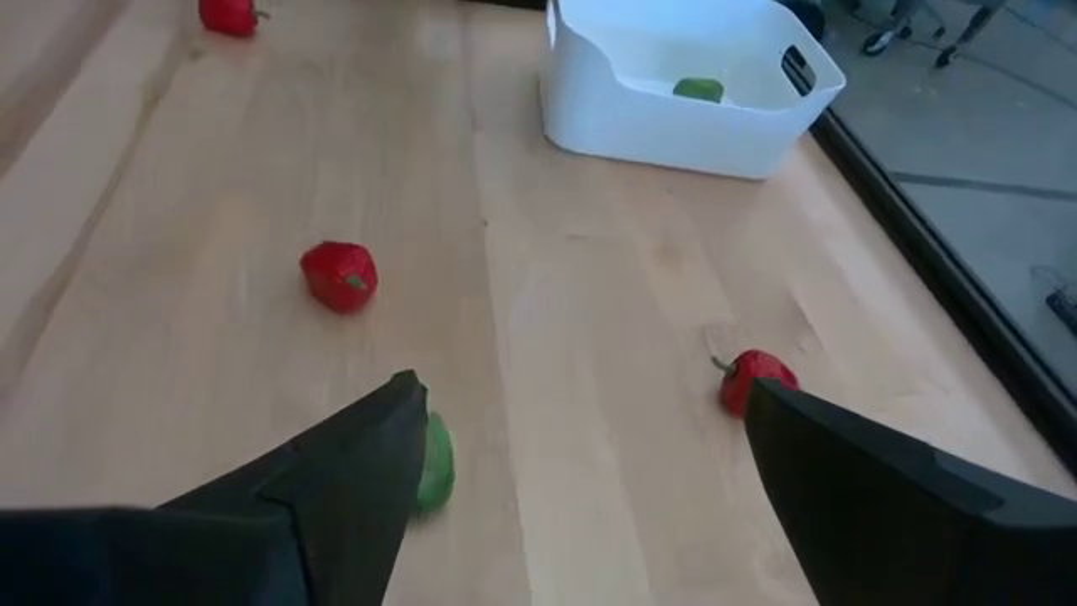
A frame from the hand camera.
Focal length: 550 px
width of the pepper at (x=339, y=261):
3 cm
